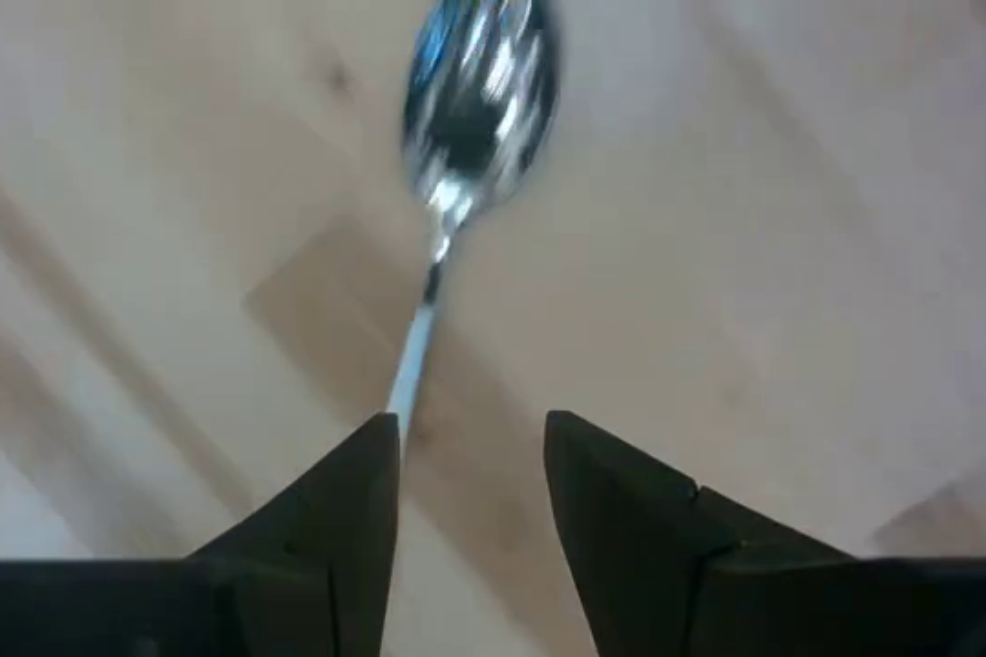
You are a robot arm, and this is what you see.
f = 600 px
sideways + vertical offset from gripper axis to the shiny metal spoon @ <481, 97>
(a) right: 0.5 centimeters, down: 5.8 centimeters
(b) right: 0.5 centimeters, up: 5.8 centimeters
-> b
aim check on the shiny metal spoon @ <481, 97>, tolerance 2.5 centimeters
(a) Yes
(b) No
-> b
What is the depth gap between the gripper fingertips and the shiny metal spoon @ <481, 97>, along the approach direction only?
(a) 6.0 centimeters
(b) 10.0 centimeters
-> a
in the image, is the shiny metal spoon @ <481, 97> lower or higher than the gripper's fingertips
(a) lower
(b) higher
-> b
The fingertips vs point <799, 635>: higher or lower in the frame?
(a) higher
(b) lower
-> a
